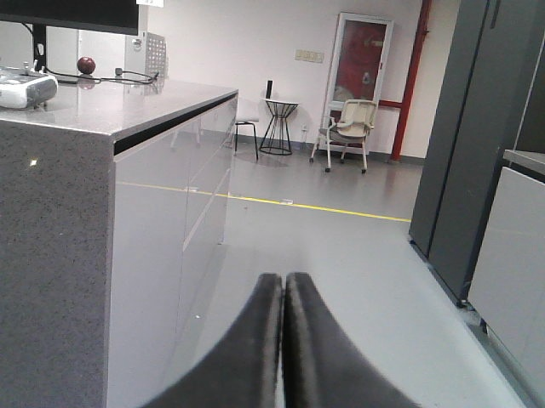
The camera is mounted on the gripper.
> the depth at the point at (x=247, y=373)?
7 cm
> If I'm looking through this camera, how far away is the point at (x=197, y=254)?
163 cm
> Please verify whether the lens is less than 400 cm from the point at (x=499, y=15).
yes
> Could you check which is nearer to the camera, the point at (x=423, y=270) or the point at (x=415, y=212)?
the point at (x=423, y=270)
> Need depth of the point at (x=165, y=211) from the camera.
103 cm
